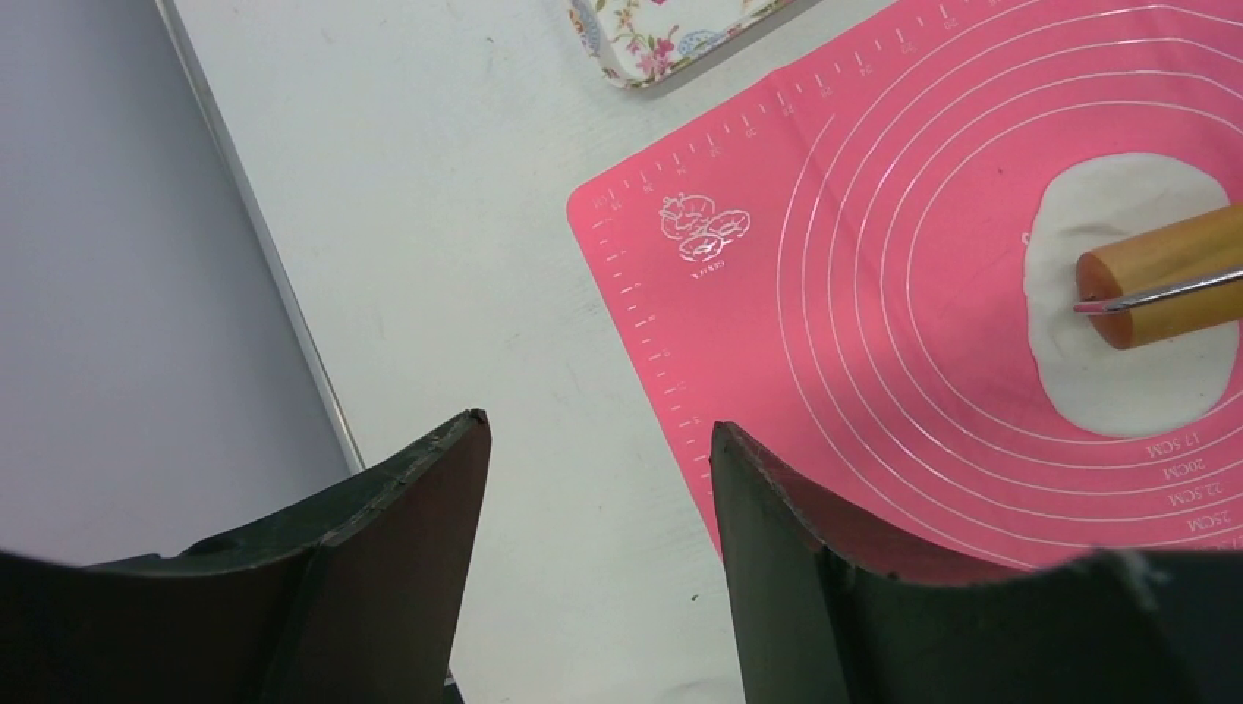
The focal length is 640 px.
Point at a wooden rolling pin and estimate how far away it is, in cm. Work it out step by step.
Location: (1189, 250)
Endpoints: (1155, 230), (1186, 331)
Size in the image = sqrt((1186 - 1155)**2 + (331 - 230)**2) = 106 px
Real size ~ 4.1 cm
Depth = focal length * real size / size in the image = 640 * 4.1 / 106 = 24.8 cm
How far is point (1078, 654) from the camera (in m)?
0.035
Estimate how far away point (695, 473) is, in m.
0.340
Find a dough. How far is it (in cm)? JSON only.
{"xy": [1136, 392], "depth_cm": 27.0}
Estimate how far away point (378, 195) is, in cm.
38.8
